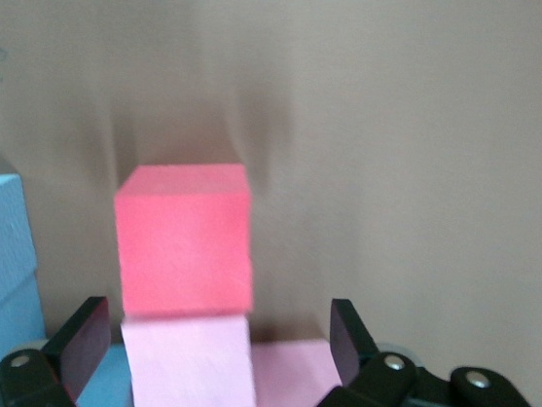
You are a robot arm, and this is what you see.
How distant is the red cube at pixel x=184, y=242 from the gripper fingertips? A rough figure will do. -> About 4 centimeters
